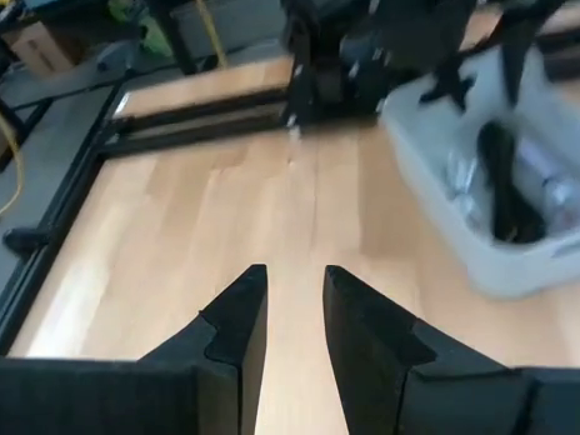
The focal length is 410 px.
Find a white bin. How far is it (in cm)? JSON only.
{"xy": [511, 270], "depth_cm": 26.9}
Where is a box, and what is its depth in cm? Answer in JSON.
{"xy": [50, 53], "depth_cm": 313.8}
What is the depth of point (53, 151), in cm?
253.2
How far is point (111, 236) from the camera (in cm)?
51.1
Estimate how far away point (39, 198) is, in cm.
224.5
